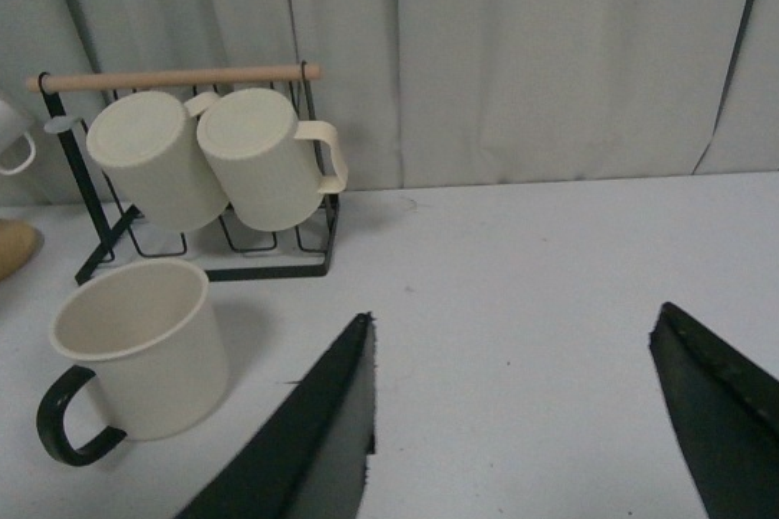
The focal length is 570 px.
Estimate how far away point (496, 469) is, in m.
0.35
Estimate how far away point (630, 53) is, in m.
0.55
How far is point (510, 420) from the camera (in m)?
0.38
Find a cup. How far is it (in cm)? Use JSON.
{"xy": [140, 348], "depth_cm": 32.6}
